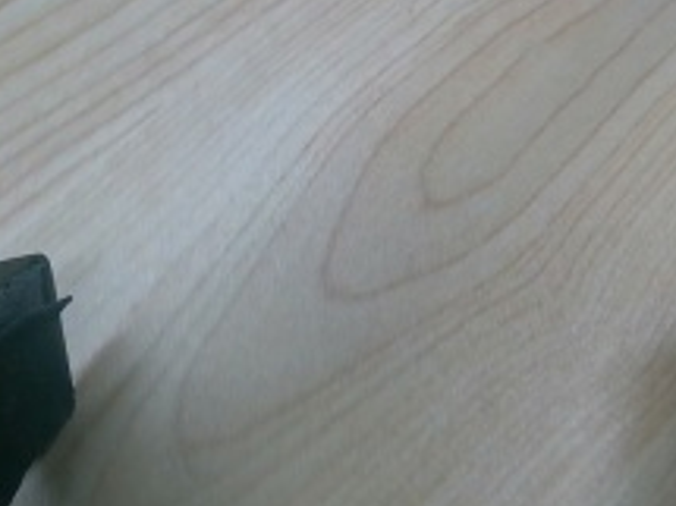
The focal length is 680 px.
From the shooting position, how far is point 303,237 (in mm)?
105

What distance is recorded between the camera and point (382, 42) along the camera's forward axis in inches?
4.79

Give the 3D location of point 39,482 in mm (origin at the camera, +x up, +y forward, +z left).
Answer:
(-31, 89, 40)

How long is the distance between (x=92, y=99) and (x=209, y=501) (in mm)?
70

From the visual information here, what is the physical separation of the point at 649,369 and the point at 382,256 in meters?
0.042

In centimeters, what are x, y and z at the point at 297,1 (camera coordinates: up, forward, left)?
(4.5, 12.6, 0.7)

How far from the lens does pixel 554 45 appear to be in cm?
12.1

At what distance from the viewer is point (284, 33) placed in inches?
4.83

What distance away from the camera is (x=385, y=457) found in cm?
9.0

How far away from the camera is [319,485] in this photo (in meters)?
0.089

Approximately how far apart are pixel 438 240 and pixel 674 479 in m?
0.047

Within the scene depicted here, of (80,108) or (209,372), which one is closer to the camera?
(209,372)

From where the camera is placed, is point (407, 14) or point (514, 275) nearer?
point (514, 275)

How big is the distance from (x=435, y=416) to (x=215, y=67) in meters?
0.070

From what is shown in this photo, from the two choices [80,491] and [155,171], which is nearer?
[80,491]

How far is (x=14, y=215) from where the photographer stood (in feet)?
0.352

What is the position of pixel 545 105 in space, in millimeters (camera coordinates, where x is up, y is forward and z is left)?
(25, 116, -35)

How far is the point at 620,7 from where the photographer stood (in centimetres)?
12.5

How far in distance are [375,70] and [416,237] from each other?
33 millimetres

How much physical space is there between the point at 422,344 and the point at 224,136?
0.047 meters

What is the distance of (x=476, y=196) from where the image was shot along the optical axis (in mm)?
108
